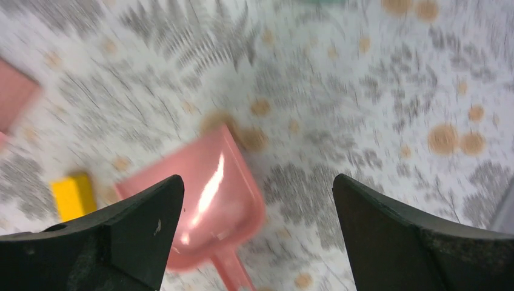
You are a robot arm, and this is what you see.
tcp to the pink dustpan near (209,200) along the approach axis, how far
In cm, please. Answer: Approximately 7.0 centimeters
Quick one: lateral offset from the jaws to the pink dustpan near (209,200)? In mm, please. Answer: 59 millimeters left
